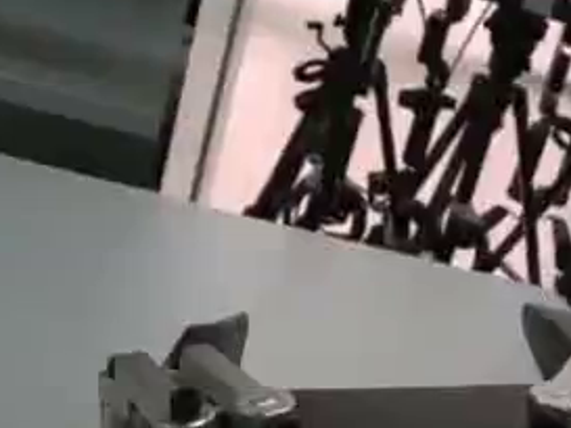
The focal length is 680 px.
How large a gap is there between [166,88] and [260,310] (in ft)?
2.629

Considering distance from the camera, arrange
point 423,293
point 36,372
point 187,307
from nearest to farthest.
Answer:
point 36,372 < point 187,307 < point 423,293

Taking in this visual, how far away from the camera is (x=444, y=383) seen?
40.4 cm

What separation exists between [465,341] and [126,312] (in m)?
0.218

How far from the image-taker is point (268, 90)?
1.472 meters

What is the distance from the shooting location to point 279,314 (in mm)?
436

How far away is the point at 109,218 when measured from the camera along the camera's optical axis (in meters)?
0.503

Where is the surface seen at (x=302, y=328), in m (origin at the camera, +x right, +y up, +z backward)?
(0.012, -0.070, -0.425)

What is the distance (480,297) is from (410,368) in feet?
0.448

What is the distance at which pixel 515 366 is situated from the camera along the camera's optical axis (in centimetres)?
43.7

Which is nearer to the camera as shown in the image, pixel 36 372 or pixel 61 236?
pixel 36 372

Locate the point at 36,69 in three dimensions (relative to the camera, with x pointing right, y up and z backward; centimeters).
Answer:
(-37.8, 22.3, -109.1)

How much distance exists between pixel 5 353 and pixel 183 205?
0.757 ft

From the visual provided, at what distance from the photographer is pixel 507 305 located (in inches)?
20.44

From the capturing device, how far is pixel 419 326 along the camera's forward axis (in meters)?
0.457

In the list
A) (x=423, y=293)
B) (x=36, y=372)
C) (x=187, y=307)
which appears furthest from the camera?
(x=423, y=293)

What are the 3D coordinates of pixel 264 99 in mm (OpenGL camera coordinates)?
(-41, 248, -1480)

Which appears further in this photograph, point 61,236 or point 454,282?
point 454,282

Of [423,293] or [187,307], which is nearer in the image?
[187,307]

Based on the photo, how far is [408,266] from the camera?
550 mm

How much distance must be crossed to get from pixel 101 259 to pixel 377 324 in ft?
0.591

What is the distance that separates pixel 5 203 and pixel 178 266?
0.128 m

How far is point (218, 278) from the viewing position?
46.2 cm
